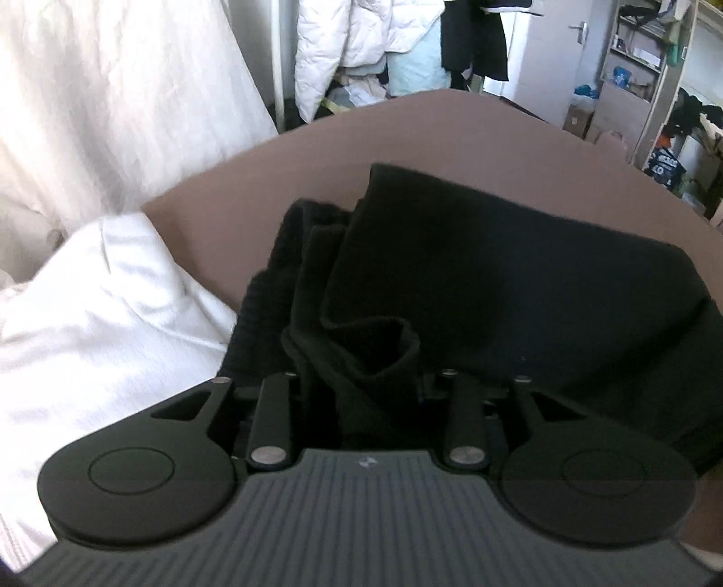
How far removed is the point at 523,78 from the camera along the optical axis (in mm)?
2299

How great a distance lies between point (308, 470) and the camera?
0.060 m

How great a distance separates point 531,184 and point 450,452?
0.419m

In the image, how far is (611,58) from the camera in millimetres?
1692

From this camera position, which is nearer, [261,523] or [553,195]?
[261,523]

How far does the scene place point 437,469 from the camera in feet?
0.197

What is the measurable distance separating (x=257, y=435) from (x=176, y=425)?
0.070 feet

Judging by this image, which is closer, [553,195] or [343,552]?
[343,552]

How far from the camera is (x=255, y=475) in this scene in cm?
5.7

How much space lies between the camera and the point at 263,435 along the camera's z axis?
7.0 cm

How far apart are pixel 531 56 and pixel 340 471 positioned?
3.242 m

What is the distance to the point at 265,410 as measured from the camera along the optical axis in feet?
0.261

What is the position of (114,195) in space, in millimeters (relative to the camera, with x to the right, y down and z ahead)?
(-464, -174, 460)

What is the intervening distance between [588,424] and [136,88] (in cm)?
70.0

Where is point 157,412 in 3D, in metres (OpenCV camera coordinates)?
(-0.058, 0.033, 0.074)

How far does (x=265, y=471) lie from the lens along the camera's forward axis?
0.061 meters

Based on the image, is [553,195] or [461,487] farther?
[553,195]
